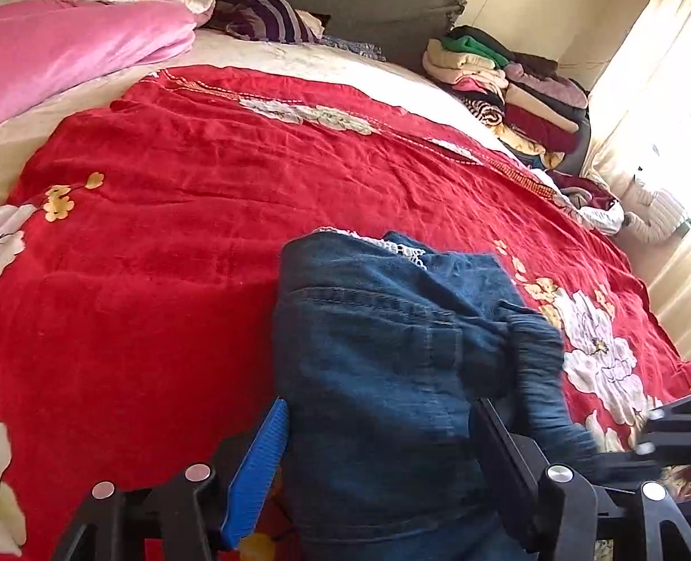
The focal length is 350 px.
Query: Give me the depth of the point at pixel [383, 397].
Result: approximately 5.0 inches
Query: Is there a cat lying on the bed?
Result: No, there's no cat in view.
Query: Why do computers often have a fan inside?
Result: A fan moves air over the hot parts to keep them from overheating.
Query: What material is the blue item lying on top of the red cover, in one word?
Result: Denim
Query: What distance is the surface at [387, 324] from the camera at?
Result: approximately 5.7 inches
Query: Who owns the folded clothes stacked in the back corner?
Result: I can't tell from the photo.
